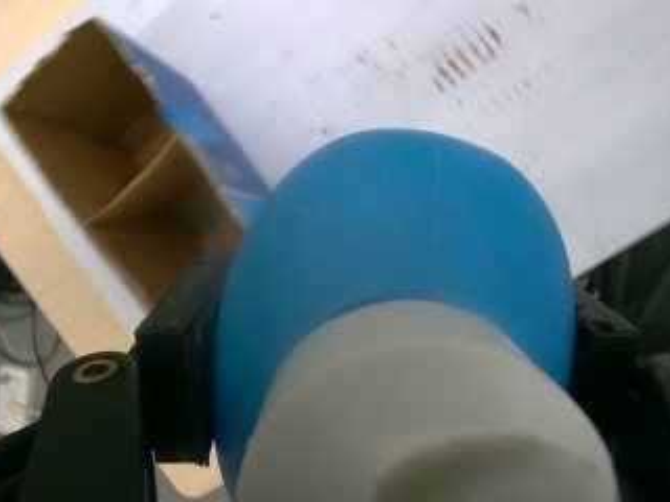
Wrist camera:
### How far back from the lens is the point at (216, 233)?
About 0.469 meters

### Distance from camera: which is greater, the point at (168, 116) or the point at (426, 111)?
The point at (426, 111)

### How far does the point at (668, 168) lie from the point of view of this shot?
About 0.438 meters

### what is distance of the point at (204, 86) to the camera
About 0.454 meters

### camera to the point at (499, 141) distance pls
About 0.444 meters

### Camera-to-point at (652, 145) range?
About 0.436 meters

